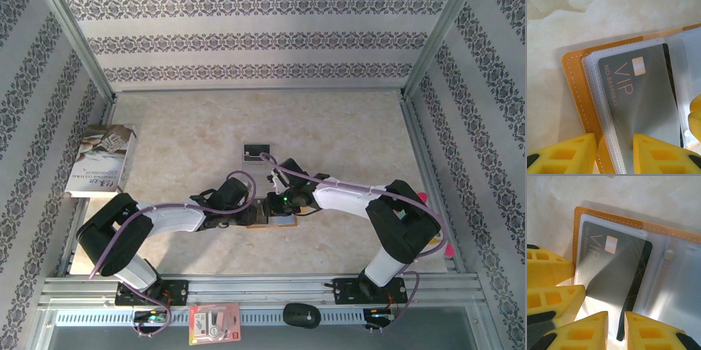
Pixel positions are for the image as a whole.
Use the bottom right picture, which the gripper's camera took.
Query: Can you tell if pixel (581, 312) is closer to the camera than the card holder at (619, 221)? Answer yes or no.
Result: no
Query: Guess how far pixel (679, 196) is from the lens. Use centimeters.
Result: 8.4 centimeters
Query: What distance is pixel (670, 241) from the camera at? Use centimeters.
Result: 8.7 centimeters
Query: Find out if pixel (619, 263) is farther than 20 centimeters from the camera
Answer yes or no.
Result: no
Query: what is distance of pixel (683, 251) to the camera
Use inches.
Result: 3.3 inches
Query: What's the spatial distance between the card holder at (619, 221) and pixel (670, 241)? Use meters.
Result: 0.036 meters
